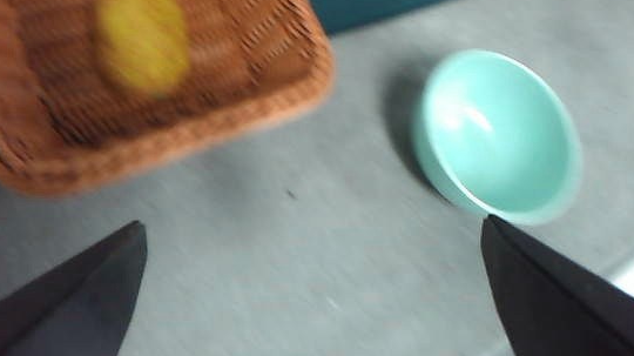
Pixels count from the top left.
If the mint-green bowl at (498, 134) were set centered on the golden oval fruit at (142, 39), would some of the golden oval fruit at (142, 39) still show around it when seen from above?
no
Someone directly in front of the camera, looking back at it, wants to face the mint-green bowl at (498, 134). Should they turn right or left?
left
